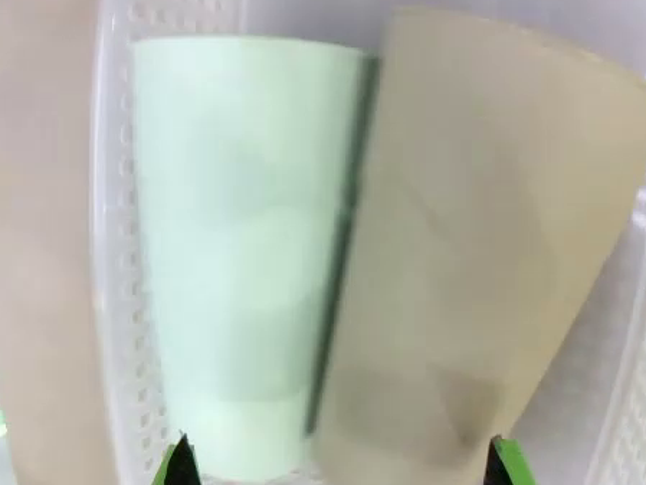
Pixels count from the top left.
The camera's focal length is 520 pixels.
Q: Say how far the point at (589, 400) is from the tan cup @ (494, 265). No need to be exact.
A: 11 cm
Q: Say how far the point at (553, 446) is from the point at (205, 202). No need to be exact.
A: 18 cm
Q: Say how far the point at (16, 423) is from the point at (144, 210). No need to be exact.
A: 32 cm
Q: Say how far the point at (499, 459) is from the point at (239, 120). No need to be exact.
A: 11 cm
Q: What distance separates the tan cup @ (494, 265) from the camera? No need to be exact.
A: 12 cm
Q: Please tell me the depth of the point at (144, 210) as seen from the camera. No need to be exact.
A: 16 cm
